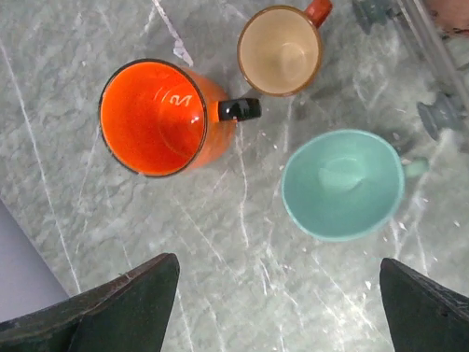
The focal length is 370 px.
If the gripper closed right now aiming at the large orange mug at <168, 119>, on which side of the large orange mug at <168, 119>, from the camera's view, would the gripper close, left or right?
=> right
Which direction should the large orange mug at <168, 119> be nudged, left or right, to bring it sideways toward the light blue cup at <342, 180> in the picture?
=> right
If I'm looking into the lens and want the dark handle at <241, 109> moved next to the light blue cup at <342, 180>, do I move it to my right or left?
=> left
